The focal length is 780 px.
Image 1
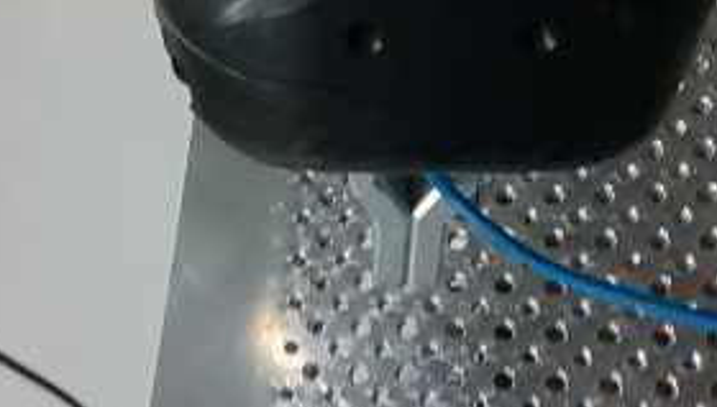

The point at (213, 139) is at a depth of 378 mm.
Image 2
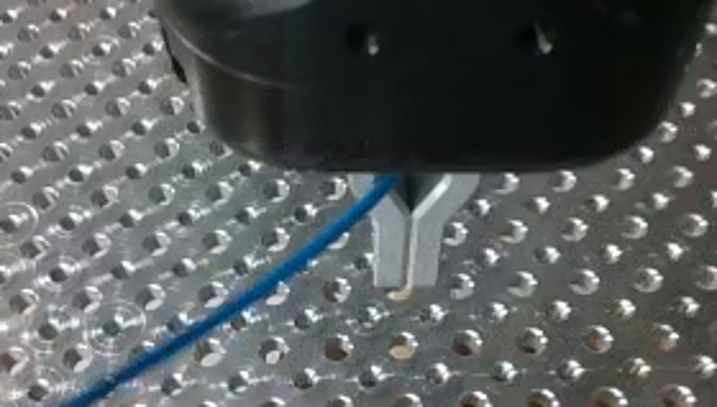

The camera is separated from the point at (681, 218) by 266 mm.
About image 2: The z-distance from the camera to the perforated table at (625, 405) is 231 mm.
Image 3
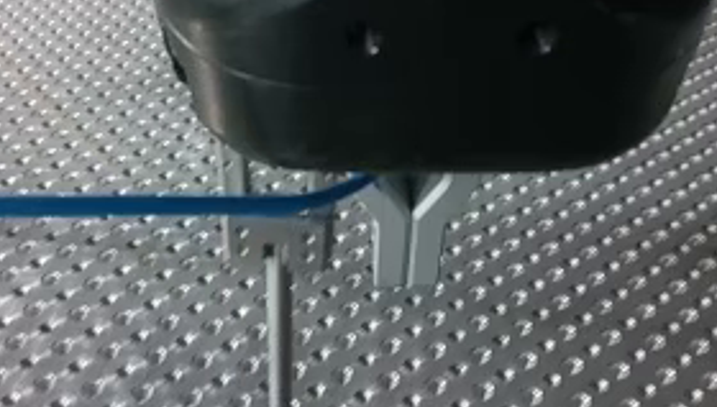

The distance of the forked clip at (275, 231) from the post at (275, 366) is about 66 mm.
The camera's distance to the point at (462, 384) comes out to 331 mm.
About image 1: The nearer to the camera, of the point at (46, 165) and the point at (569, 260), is the point at (569, 260).
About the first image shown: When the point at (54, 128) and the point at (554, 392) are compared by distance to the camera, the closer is the point at (554, 392).
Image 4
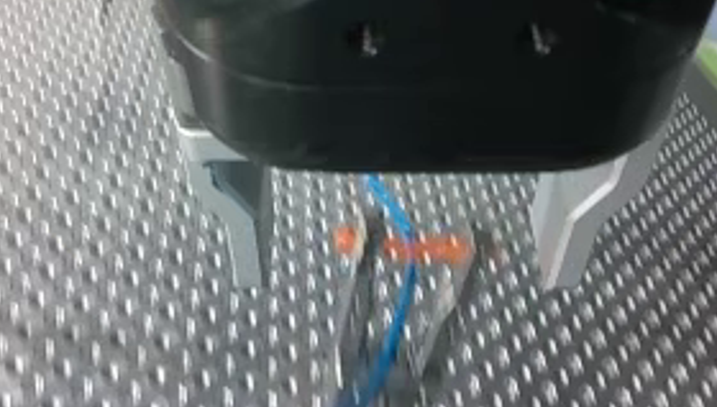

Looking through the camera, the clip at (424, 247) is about 461 mm away.
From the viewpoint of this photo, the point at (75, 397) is 330 mm away.
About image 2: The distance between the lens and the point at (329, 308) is 248 mm.
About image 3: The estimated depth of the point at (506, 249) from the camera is 404 mm.
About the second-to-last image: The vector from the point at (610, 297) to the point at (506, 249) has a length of 57 mm.
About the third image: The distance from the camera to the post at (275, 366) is 264 mm.
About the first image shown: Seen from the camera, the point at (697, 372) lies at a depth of 300 mm.
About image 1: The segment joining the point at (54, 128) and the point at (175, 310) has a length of 127 mm.
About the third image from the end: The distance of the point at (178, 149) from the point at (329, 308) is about 86 mm.
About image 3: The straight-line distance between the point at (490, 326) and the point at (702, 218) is 161 mm.
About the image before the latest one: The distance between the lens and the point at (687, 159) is 488 mm.
